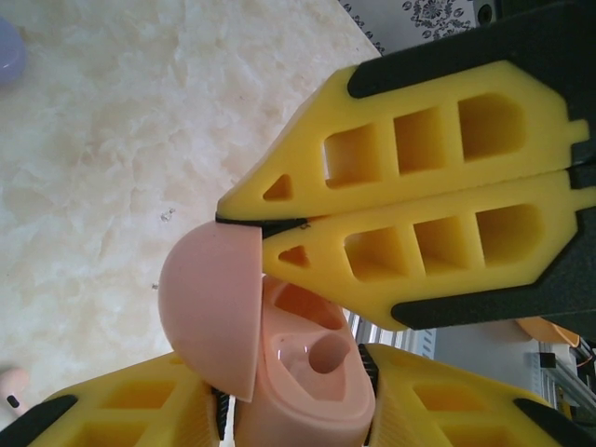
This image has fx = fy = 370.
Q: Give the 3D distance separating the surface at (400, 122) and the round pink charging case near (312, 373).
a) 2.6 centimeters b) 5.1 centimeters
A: b
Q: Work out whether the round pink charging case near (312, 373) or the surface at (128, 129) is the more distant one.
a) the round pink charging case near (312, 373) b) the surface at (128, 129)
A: b
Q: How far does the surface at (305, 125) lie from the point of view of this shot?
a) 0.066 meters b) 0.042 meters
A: a
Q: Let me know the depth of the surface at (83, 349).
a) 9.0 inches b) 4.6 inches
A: a
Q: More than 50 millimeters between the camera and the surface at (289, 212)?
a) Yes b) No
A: a
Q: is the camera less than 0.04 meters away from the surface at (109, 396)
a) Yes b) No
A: b
